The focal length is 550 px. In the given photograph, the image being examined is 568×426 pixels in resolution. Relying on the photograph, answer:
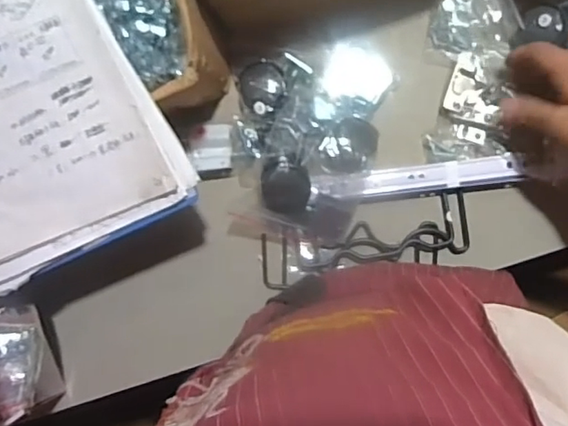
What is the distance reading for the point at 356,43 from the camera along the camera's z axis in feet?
1.714

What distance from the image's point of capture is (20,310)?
506mm

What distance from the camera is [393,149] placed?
52.7cm

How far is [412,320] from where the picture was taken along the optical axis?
324 mm

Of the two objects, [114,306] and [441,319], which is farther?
[114,306]

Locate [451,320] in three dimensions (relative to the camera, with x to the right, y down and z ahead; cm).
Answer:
(10.0, 6.4, 31.3)

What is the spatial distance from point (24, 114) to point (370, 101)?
28.1 cm

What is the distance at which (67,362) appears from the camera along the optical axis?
56.8 cm

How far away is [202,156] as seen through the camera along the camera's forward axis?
0.525m

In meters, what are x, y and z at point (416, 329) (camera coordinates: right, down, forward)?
(0.078, 0.069, 0.313)

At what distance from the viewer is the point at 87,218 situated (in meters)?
0.437

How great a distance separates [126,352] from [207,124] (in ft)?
0.855

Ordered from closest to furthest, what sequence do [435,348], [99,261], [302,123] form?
[435,348] < [302,123] < [99,261]

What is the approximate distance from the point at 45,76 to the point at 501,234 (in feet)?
1.351

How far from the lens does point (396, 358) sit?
289 millimetres

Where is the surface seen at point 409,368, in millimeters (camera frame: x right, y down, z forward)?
(66, 82, 279)

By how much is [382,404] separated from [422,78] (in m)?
0.346

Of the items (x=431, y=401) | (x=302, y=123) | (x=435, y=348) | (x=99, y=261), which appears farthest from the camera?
(x=99, y=261)

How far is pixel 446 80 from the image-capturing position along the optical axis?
1.684 feet

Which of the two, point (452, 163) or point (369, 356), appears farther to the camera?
point (452, 163)

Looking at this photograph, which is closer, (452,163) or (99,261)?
(452,163)

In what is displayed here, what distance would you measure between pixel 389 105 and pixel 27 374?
1.314ft

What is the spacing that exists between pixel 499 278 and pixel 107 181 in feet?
1.155
